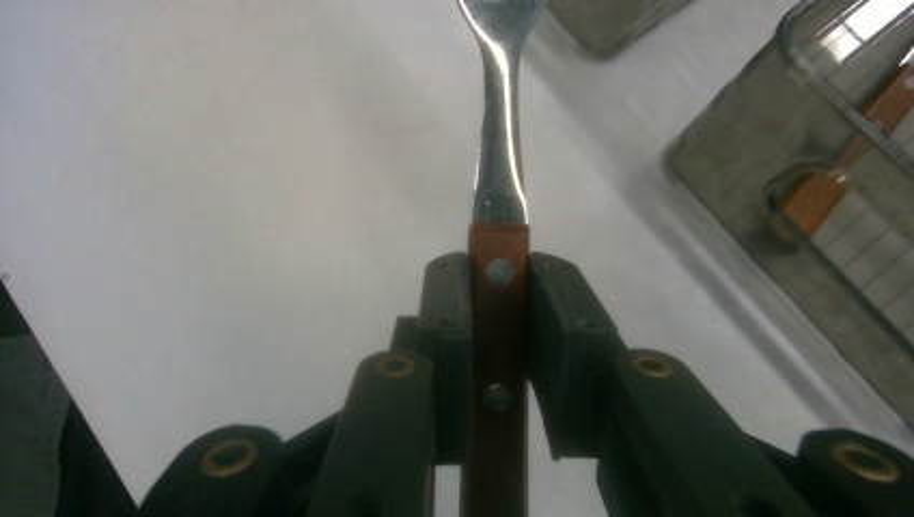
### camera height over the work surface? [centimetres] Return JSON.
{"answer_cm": 18.4}

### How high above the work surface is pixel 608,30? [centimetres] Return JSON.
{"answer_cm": 2.0}

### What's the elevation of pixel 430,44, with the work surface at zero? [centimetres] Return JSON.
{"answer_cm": 0.0}

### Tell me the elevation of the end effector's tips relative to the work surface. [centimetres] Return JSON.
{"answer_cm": 7.3}

